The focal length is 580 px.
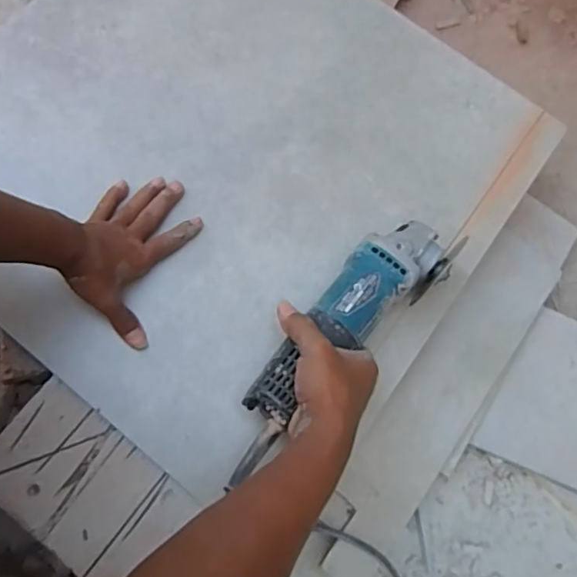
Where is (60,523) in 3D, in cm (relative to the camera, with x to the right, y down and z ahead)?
(-20.3, 20.8, 51.5)

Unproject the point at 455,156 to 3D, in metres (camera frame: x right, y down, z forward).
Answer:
(0.193, -0.154, 0.678)

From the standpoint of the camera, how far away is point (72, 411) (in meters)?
0.539

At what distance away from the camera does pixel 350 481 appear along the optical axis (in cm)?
59.2

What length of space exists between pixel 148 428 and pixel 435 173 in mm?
417

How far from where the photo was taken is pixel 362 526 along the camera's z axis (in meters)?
0.584

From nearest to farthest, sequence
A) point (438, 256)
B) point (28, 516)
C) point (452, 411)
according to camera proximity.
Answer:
1. point (28, 516)
2. point (438, 256)
3. point (452, 411)

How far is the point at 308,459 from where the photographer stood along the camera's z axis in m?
0.428

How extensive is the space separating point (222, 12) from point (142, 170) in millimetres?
238

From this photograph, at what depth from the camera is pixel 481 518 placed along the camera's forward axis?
2.127 feet

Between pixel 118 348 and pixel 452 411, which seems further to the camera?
pixel 452 411

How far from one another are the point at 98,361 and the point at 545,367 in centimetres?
49.8

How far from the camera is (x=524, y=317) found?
27.31 inches

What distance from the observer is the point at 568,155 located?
824 mm

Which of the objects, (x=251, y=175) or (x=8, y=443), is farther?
(x=251, y=175)

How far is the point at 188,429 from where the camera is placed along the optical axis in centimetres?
54.5

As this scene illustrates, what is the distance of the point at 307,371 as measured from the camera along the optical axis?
0.477 metres

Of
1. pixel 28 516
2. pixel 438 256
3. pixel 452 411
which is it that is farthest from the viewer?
pixel 452 411

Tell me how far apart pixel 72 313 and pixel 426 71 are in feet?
1.650

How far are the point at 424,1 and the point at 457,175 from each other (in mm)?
353

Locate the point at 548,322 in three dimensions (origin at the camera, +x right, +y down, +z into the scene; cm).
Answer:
(30.1, 3.8, 70.7)

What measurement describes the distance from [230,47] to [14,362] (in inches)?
17.05

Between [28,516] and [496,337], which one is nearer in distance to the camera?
[28,516]
